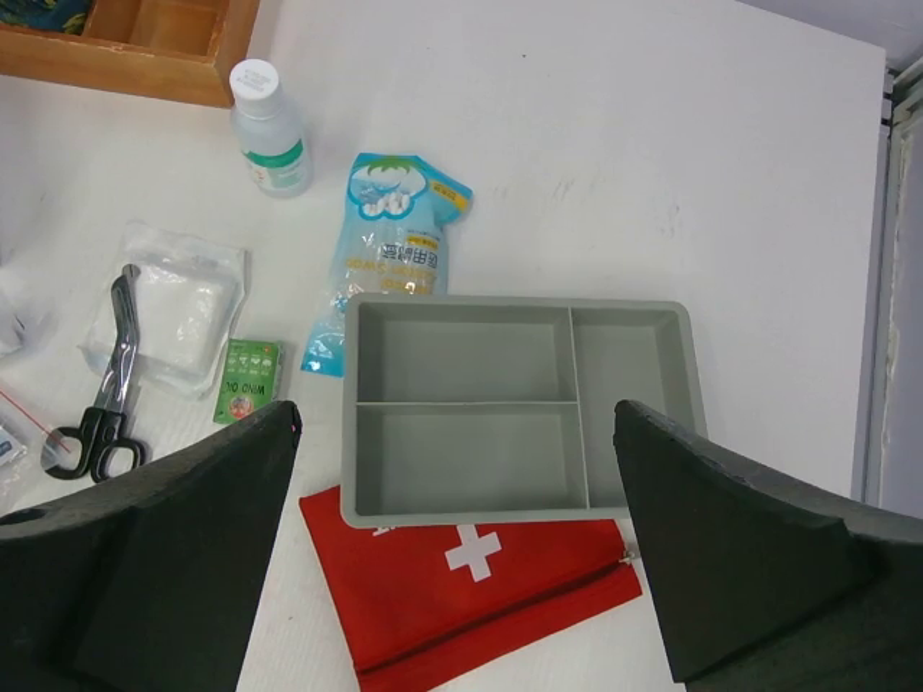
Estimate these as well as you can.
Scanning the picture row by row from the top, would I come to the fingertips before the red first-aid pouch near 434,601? Yes.
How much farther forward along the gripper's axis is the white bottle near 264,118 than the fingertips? ~24cm.
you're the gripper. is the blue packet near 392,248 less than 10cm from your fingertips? No.
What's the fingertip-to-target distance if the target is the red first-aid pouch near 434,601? ~25cm.
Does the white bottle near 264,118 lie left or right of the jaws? Left.
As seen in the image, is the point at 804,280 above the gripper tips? Yes.
